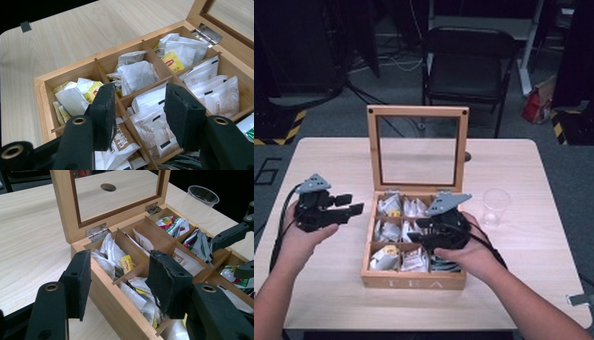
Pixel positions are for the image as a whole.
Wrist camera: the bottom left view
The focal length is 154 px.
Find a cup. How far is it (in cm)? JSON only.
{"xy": [203, 195], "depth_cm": 35.4}
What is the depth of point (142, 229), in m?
0.29
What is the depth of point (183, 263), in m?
0.24
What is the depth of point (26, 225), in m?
0.32
